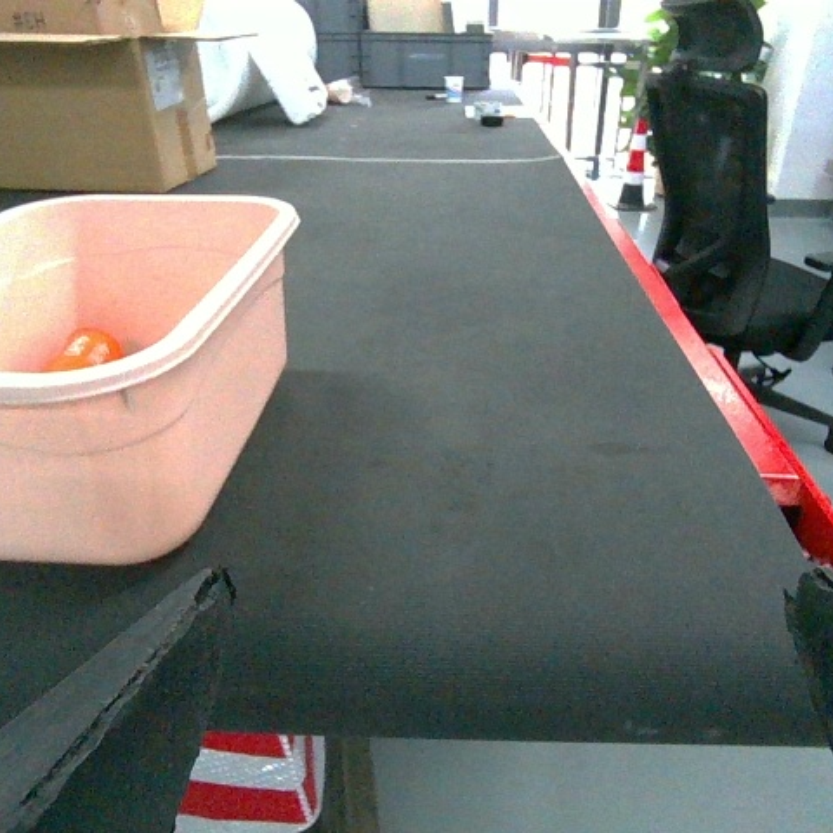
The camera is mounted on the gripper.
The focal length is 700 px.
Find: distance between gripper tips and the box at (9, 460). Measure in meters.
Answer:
0.336 metres
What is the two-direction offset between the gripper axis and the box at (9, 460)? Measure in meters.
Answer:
left by 0.231 metres, then down by 0.118 metres
